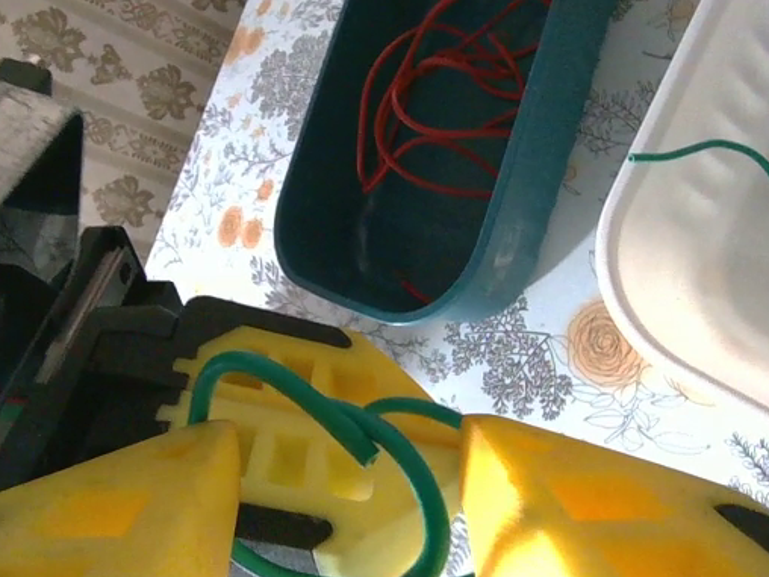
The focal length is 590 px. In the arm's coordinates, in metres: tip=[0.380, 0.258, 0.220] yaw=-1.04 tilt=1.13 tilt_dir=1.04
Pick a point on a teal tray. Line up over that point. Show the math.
Teal tray: at (519, 237)
Going straight down, the gripper lands at: (736, 482)
Error right in the picture: about -0.051 m
Error up in the picture: about 0.107 m
Picture right, in the arm's axes = (cos(yaw), sin(yaw)) = (cos(-1.04), sin(-1.04)) = (0.506, -0.862)
Picture up, in the arm's axes = (-sin(yaw), cos(yaw)) = (0.862, 0.506)
Move = error right * picture right + error up * picture up = -0.051 * (0.506, -0.862) + 0.107 * (0.862, 0.506) = (0.066, 0.098) m
Goal = tip + move = (0.380, 0.258) + (0.066, 0.098) = (0.446, 0.356) m
Distance to move = sqrt(0.066^2 + 0.098^2) = 0.118 m
Already lined up (within 0.02 m)? 0.118 >= 0.02, so no
